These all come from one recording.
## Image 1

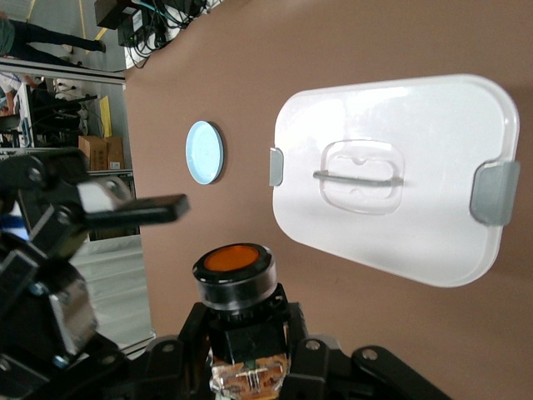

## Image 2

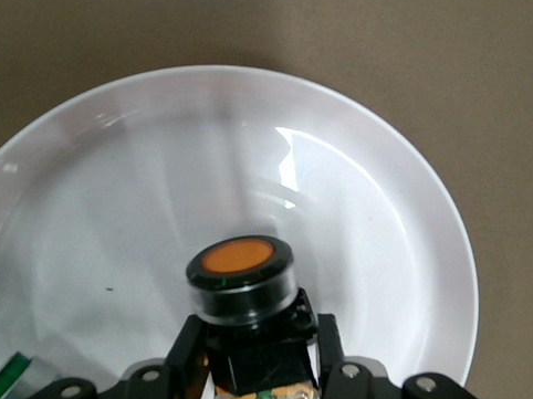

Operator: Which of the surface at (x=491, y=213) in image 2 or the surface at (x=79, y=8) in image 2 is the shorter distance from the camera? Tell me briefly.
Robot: Going with the surface at (x=79, y=8) in image 2.
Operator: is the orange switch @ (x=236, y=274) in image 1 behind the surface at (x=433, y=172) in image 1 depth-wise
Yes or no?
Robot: no
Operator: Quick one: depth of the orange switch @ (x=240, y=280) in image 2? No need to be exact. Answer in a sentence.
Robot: The camera is 13 centimeters from the orange switch @ (x=240, y=280) in image 2.
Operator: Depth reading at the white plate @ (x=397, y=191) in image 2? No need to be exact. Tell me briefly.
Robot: Close to 15 centimeters.
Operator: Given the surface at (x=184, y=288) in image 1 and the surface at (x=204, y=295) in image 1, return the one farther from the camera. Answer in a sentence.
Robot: My answer is the surface at (x=184, y=288) in image 1.
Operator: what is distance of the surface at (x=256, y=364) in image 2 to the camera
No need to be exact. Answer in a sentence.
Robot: The surface at (x=256, y=364) in image 2 sits about 14 centimeters away.
